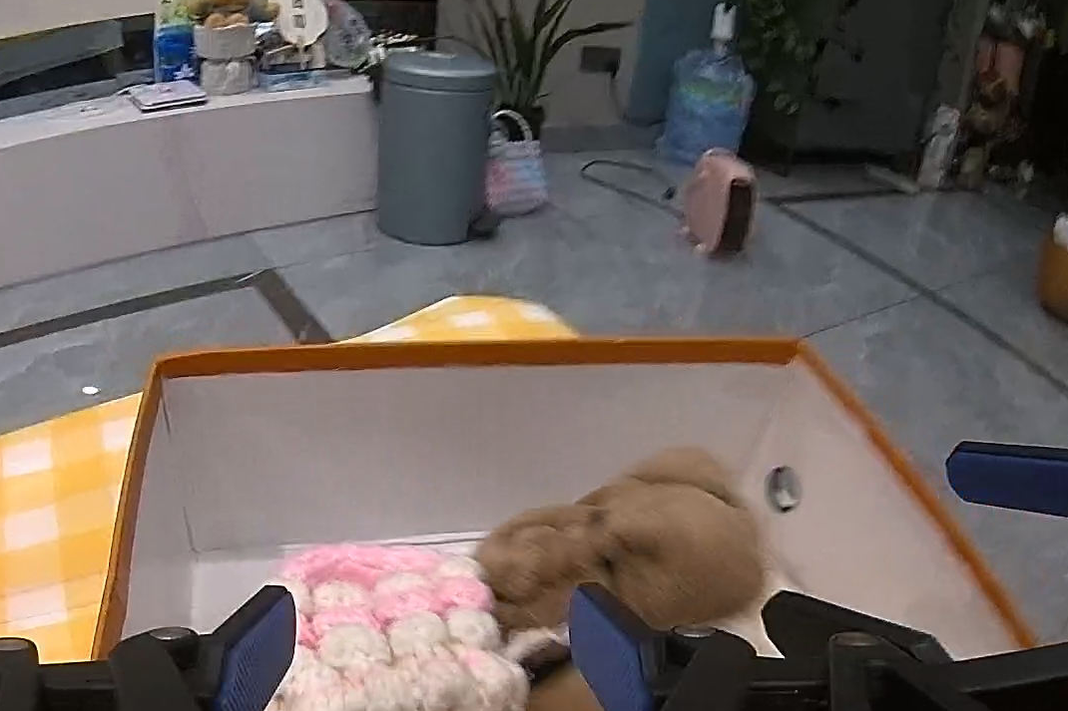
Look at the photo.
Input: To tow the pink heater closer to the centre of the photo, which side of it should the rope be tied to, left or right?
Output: left
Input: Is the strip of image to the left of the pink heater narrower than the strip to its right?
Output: no
